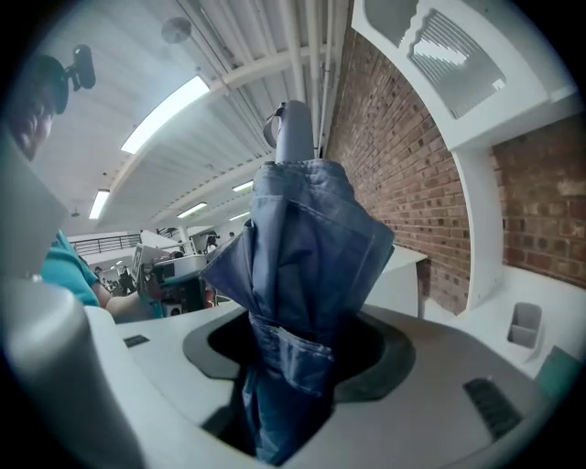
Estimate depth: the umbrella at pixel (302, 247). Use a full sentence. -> Judging by eye, the umbrella at pixel (302, 247) is 7 cm from the camera.
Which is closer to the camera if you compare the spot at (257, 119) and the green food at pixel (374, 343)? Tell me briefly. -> I can't see the green food here.
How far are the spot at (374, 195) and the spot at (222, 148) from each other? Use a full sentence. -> The distance from the spot at (374, 195) to the spot at (222, 148) is 260 cm.
